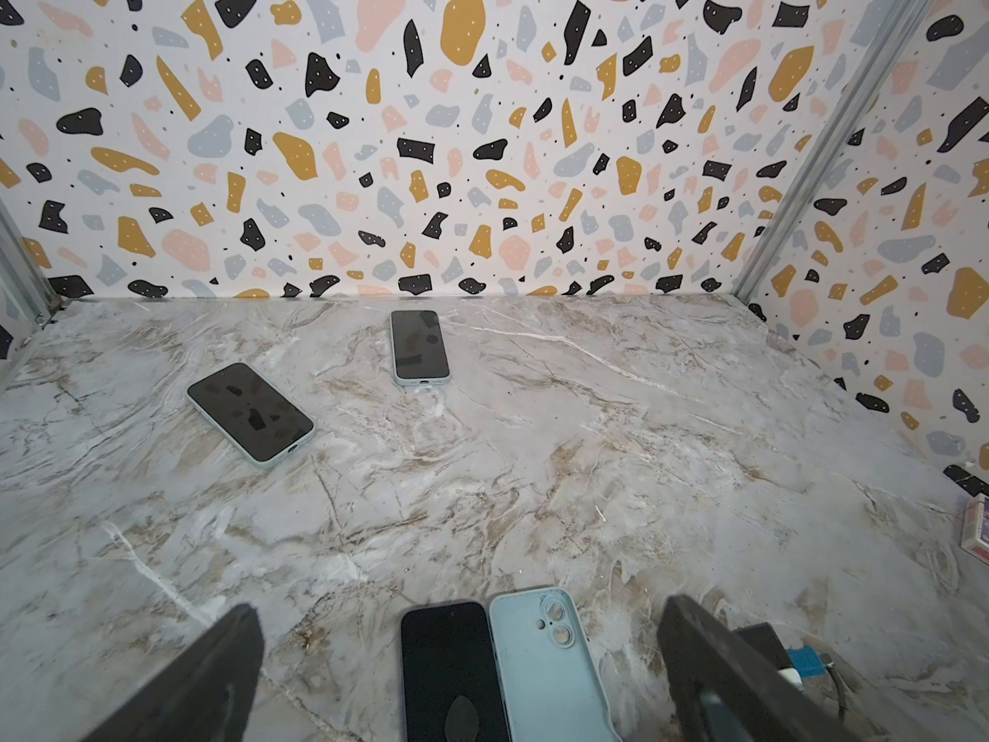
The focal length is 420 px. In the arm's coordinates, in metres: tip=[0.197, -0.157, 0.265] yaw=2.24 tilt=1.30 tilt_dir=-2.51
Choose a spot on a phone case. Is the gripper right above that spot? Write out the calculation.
Phone case: pixel (556, 702)
Going straight down, the gripper lands: below the image
Error right in the image: about 0.115 m
Error up in the image: about 0.050 m
Image right, in the arm's axes = (cos(yaw), sin(yaw)) = (cos(2.24), sin(2.24)) = (-0.620, 0.784)
Image up, in the arm's axes = (-sin(yaw), cos(yaw)) = (-0.784, -0.620)
Move = error right * image right + error up * image up = 0.115 * (-0.620, 0.784) + 0.050 * (-0.784, -0.620) = (-0.111, 0.059) m
Goal = tip + move = (0.197, -0.157) + (-0.111, 0.059) = (0.086, -0.098) m
Length of the move = sqrt((-0.111)^2 + 0.059^2) = 0.126 m
Lined up (within 0.02 m)? 0.126 >= 0.02, so no
